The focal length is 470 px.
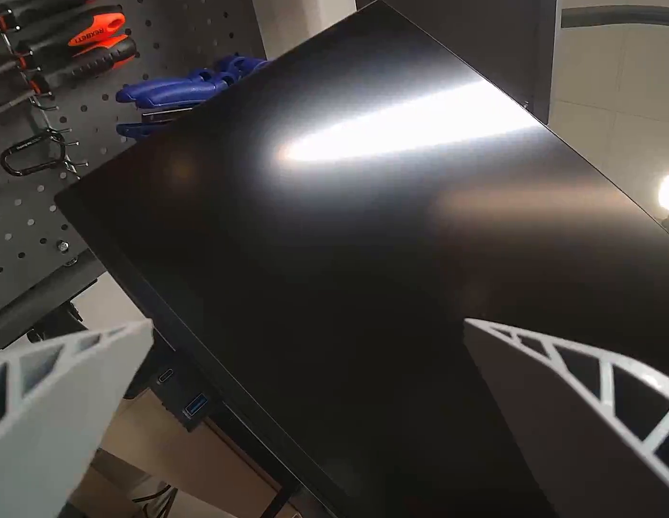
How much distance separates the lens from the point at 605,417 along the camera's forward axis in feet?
0.229

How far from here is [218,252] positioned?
0.296 m

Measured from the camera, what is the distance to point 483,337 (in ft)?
0.343

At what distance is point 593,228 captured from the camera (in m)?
0.368

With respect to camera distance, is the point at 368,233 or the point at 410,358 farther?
the point at 368,233

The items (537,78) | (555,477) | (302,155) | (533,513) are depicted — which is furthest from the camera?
(537,78)

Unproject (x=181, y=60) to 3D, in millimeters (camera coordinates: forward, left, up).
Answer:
(490, 172, 223)

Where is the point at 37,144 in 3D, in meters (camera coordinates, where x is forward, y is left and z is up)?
(0.402, 0.282, 0.104)

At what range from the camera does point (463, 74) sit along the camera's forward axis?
1.335ft

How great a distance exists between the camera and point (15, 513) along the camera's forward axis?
0.212ft

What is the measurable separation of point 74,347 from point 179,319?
19.9 centimetres

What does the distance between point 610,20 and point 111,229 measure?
93.9cm

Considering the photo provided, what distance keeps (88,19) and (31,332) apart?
332mm

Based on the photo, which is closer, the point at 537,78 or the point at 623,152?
the point at 537,78

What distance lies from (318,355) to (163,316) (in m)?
0.096

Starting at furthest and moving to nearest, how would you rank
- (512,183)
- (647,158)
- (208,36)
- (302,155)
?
(647,158) > (208,36) > (512,183) > (302,155)

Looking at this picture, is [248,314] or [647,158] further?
[647,158]

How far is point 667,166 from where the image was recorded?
1565mm

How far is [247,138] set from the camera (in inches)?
13.13

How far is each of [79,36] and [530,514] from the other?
0.501 metres

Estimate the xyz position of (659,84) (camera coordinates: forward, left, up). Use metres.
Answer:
(1.408, -1.091, 0.560)

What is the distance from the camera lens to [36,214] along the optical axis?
1.406ft

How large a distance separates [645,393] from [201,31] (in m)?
0.545
